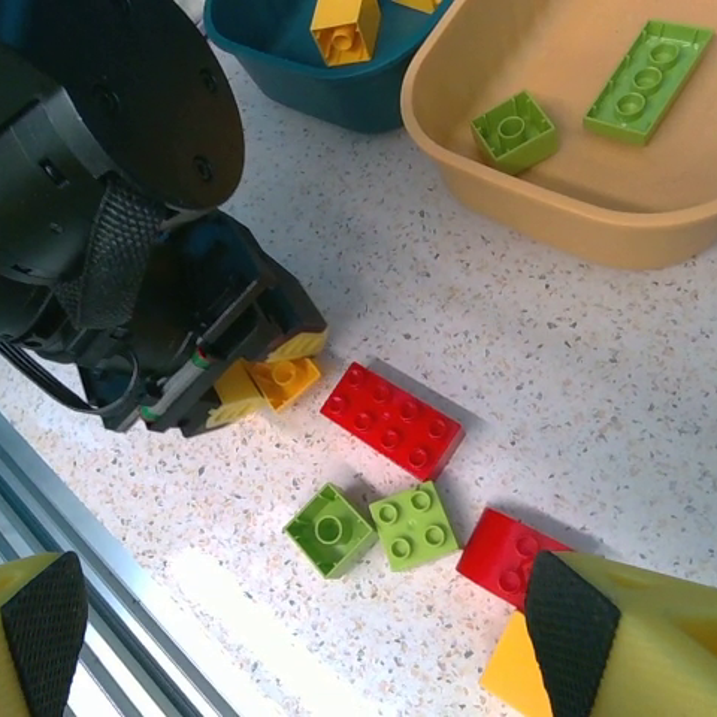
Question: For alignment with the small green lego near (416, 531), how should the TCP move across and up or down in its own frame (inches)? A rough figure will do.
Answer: right 2 inches and down 4 inches

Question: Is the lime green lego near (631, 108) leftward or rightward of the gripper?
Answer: right

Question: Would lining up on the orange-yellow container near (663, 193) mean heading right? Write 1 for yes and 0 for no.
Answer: 1

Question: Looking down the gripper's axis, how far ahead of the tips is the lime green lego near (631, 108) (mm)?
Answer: around 250 millimetres

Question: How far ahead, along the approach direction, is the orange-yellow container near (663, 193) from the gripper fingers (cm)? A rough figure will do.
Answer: around 22 centimetres

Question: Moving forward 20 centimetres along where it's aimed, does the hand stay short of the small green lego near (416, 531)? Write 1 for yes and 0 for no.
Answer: 0

